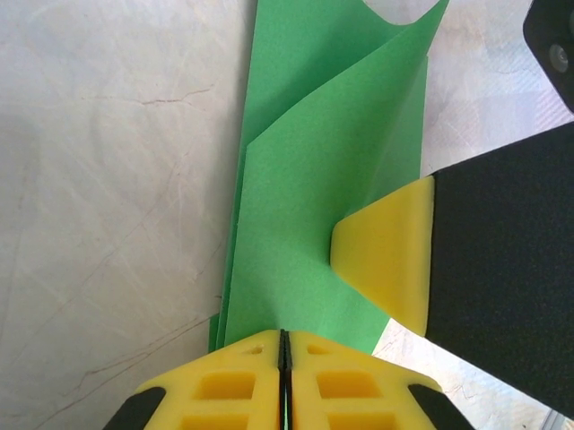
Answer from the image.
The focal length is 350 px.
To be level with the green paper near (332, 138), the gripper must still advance 3.7cm.
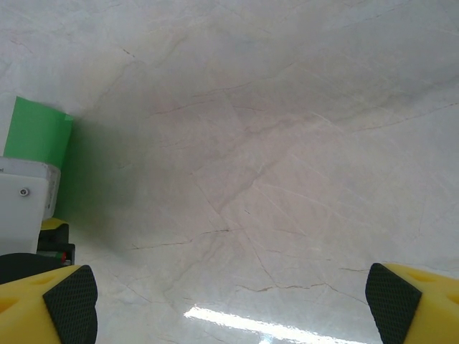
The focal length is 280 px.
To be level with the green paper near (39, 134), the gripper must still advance 19.5cm.
